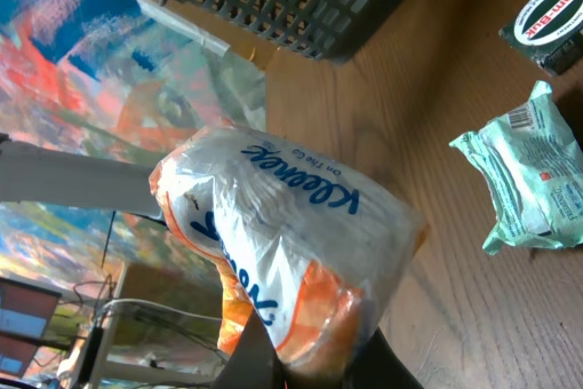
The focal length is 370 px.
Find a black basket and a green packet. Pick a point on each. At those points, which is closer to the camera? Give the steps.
Black basket: pixel (318, 15), depth ≈ 51.9 cm
Green packet: pixel (557, 212), depth ≈ 22.0 cm
Compare the depths: 22.0 < 51.9
Closer: green packet
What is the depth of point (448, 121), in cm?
36.3
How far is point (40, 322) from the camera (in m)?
1.514
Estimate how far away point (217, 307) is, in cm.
190.9
